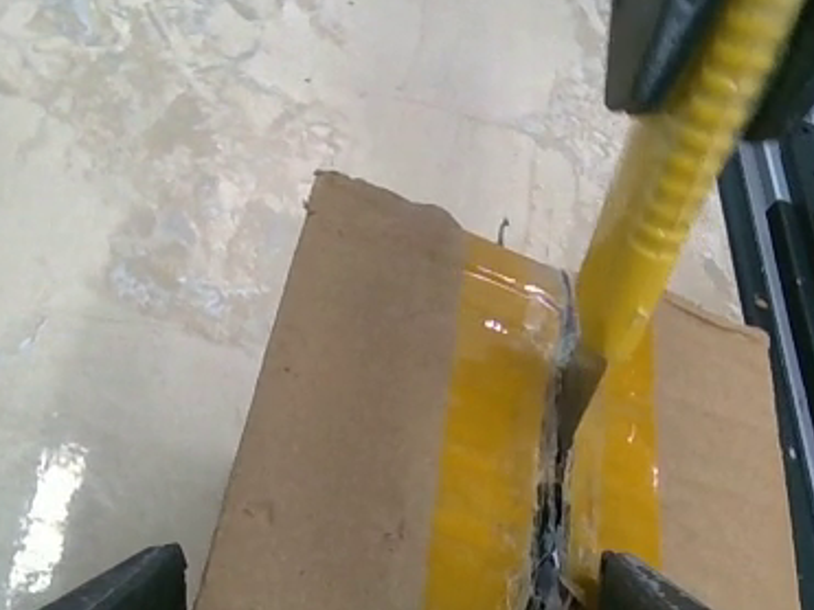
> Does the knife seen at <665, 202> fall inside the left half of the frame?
no
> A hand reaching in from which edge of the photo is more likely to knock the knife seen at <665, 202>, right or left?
right
